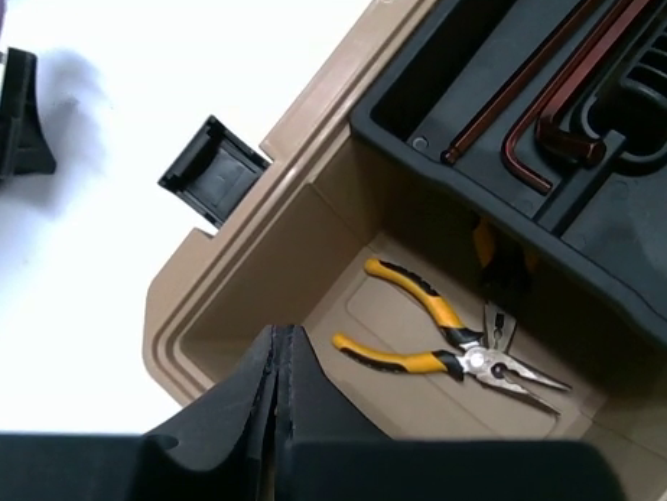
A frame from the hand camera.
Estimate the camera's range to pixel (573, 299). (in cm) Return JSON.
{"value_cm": 39.0}
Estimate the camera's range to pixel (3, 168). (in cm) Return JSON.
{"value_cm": 44.0}
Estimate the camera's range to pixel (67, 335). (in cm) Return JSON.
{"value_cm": 48.8}
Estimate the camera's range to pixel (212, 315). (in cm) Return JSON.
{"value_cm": 29.6}
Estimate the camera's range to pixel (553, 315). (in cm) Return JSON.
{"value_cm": 39.2}
